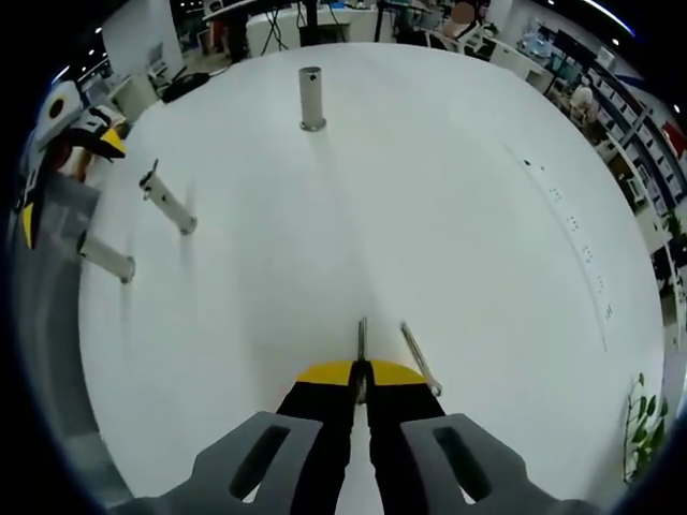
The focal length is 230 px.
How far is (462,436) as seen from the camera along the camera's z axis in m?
0.045

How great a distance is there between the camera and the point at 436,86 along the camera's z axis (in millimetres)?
262

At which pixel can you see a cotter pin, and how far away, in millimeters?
(362, 341), 126 millimeters

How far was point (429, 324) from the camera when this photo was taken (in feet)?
0.435

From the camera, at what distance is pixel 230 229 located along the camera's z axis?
0.150 metres

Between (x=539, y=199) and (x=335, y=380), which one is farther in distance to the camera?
(x=539, y=199)

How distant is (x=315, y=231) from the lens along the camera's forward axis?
0.499 feet

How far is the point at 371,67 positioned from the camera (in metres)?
0.277

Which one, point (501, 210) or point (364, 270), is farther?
point (501, 210)

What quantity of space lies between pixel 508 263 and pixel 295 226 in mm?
165

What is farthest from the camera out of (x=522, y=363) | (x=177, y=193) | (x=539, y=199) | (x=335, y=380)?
(x=539, y=199)

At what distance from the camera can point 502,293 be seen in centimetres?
14.2

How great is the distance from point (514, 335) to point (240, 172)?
0.844 ft

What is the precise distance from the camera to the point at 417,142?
0.196 metres

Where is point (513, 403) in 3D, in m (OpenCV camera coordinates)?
(0.116, 0.104, 0.111)

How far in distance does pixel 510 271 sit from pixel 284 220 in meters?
0.176

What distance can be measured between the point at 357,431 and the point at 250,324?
3.61 inches

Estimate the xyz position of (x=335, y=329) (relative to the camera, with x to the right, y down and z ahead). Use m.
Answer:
(-0.011, 0.040, 0.129)
